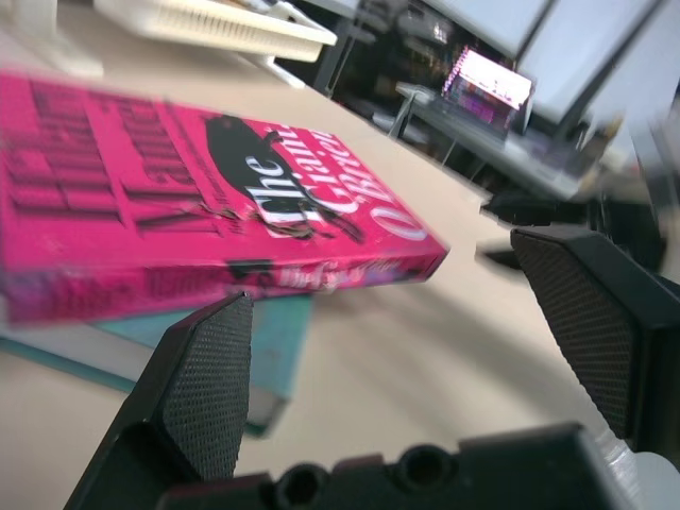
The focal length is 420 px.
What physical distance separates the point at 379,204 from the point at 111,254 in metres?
0.175

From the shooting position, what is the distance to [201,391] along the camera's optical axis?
77mm

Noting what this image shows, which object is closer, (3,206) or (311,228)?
(3,206)

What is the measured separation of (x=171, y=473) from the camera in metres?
0.067

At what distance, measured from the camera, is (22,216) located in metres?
0.132

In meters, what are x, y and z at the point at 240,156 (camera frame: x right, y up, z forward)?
(-0.055, 0.056, 0.232)

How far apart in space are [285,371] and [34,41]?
34.6 centimetres

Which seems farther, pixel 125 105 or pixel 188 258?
pixel 125 105

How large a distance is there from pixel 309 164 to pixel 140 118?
0.105 meters

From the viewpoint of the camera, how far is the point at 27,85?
0.184 metres

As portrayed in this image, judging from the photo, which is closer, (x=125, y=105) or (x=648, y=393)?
(x=648, y=393)

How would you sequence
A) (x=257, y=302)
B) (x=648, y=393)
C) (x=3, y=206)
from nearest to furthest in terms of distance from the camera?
(x=648, y=393), (x=3, y=206), (x=257, y=302)

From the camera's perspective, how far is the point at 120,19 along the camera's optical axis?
1.296ft

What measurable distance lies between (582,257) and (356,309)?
0.695 ft

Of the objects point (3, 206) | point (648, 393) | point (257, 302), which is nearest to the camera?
point (648, 393)

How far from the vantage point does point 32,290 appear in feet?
0.409

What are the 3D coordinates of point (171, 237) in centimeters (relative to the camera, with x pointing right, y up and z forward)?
(-6.4, 0.8, 15.9)

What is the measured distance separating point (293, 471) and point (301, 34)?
2.068ft

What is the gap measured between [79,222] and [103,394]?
0.203 feet

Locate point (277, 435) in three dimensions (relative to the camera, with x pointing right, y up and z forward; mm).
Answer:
(-27, -77, 179)

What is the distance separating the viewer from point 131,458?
62 millimetres

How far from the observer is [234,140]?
242 millimetres

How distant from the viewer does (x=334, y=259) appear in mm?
200
